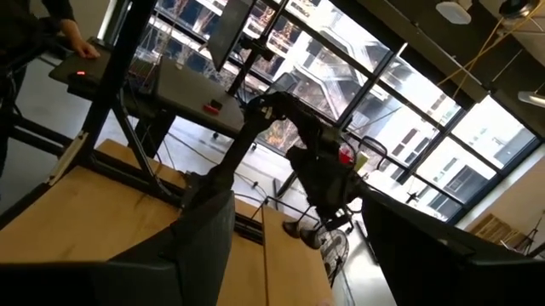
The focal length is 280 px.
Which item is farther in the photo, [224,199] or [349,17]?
[349,17]

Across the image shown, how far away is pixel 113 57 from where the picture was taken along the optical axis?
651mm

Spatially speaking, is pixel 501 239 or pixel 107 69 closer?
pixel 107 69

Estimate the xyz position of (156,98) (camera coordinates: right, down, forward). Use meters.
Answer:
(-0.487, -0.222, 1.101)

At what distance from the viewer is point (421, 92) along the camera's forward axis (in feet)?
13.142

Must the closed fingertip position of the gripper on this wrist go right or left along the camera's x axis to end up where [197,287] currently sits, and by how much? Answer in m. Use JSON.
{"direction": "left", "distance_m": 0.030}

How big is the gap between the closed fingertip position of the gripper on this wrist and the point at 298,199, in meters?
3.362

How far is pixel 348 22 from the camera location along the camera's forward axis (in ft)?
11.757

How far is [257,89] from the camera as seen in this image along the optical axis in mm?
3852

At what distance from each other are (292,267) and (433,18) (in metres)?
3.979

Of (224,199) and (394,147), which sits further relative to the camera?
(394,147)

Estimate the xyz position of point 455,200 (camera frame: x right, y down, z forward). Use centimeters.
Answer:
(320.2, 84.7, 493.0)

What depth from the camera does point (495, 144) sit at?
4477mm

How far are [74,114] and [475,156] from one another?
5.542 meters

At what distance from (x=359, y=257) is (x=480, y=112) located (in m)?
3.079

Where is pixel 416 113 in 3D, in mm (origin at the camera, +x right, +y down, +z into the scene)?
(2126, -609, 4190)

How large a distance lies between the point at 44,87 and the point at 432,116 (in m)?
4.755

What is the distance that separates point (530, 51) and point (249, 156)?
4031mm

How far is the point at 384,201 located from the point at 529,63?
17.044 ft

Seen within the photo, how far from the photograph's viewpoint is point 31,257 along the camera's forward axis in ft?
1.707

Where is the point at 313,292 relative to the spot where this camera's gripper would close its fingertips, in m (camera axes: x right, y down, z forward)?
(0.077, 0.319, 0.554)

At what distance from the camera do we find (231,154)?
2.668ft

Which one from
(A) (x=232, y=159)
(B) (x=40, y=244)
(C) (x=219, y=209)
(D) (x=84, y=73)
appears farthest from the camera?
(D) (x=84, y=73)

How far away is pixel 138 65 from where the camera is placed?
4.468ft

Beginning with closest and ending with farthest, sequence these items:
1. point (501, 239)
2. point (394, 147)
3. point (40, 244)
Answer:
point (40, 244) < point (394, 147) < point (501, 239)

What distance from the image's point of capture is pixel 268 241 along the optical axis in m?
0.727

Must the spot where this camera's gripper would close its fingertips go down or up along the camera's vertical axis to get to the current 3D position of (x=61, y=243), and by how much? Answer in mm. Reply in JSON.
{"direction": "down", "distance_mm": 171}
